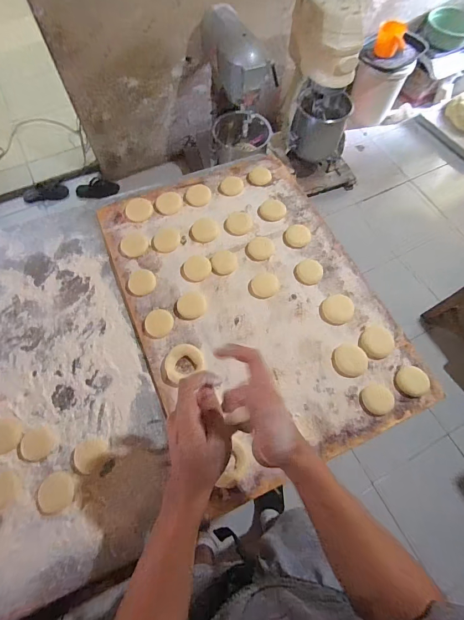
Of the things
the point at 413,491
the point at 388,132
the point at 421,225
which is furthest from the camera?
the point at 388,132

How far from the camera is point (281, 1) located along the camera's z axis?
5.108 ft

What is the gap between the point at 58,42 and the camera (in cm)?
131.9

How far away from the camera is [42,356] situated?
55.2cm

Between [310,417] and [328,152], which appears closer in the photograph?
[310,417]

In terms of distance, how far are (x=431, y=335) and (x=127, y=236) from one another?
1450mm

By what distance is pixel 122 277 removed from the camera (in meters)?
0.610

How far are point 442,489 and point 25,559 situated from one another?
5.253ft

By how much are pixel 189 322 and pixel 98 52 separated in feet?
4.868

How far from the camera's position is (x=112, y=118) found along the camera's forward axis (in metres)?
1.606

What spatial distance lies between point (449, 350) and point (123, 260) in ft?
4.836

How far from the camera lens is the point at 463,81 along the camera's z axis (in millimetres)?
1992

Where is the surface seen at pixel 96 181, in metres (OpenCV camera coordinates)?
(-0.771, -0.733, 1.836)

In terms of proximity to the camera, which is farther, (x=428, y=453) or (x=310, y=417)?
(x=428, y=453)

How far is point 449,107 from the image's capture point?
2006 millimetres

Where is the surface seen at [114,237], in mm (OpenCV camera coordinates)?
(-236, -146, 646)

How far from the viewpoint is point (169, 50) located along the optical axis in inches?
58.27

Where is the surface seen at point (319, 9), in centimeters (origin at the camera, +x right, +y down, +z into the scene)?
(32.5, -112.0, 120.2)

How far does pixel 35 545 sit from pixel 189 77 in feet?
6.159

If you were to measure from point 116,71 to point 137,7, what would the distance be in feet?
0.834

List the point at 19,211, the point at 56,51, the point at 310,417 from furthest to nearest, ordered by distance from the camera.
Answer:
the point at 19,211 > the point at 56,51 > the point at 310,417

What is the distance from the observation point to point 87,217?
68.0 cm

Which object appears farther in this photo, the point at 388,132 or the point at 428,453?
the point at 388,132
